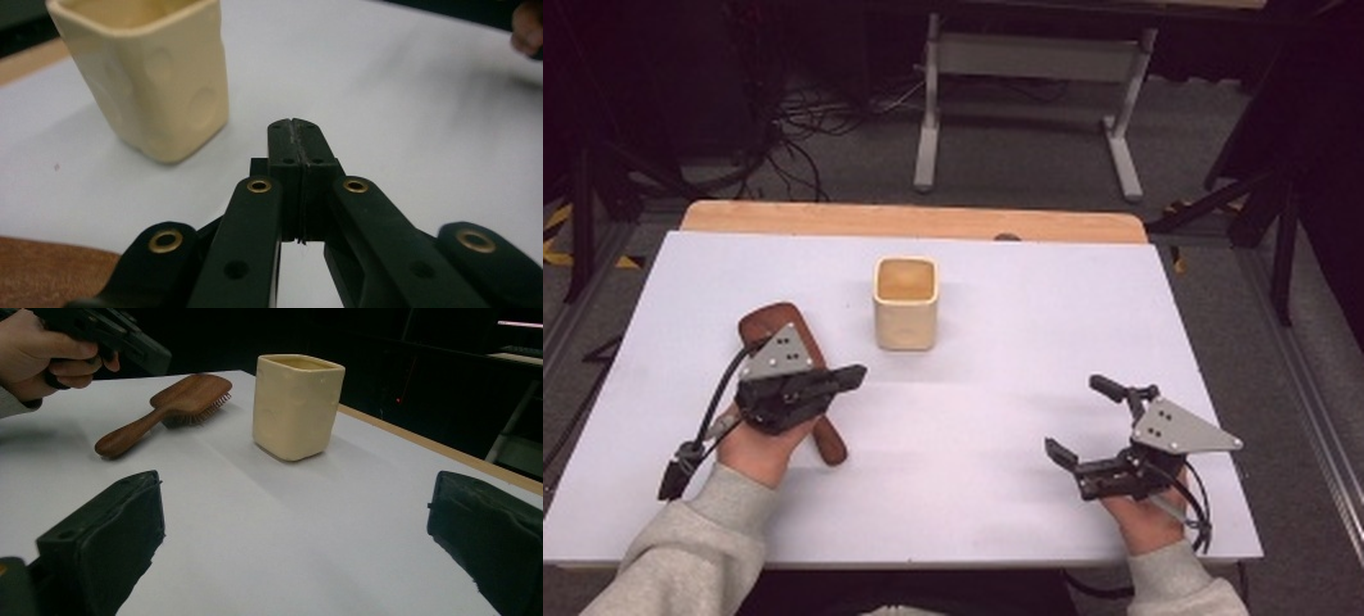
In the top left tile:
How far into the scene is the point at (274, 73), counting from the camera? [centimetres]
31.7 centimetres.

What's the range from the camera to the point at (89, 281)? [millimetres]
129 millimetres.

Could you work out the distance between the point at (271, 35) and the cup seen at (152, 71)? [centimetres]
25.4 centimetres.

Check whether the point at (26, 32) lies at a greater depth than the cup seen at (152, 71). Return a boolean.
True

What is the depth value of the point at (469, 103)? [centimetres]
29.4 centimetres.

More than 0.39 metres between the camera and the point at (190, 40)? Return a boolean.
False

